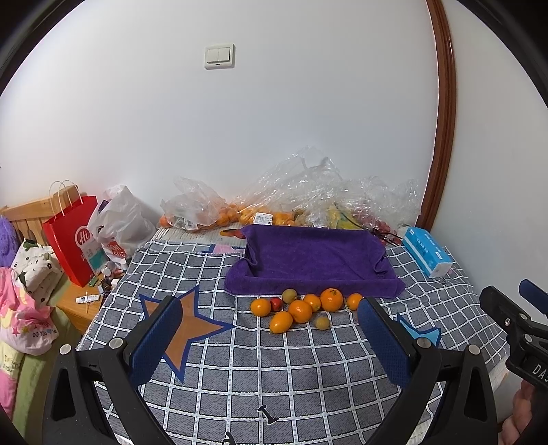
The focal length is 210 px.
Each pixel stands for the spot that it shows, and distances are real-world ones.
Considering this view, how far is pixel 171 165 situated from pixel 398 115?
77.8cm

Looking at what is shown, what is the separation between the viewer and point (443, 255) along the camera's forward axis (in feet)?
1.367

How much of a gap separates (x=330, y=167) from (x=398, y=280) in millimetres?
392

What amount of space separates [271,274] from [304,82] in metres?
0.543

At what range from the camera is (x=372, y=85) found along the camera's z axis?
1.574 ft

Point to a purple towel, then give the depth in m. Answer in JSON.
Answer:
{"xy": [312, 260], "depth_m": 0.487}

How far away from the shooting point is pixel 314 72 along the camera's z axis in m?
0.470

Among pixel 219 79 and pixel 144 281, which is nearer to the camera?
pixel 144 281

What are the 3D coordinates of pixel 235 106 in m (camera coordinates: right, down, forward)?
(-0.101, -0.384, 0.524)

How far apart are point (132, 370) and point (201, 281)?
0.372m

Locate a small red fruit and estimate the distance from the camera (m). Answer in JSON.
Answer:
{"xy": [276, 304], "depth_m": 0.355}

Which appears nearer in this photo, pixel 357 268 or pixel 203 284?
pixel 203 284

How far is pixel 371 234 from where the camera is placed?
53.1cm

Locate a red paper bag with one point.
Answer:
[74, 236]

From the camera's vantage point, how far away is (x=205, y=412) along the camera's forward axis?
0.196 meters

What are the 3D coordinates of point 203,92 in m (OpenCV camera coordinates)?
(-0.199, -0.432, 0.494)

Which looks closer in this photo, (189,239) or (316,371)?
(316,371)

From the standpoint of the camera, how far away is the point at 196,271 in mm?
437

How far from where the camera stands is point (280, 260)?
0.480 m

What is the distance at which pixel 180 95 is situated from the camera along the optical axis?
490mm
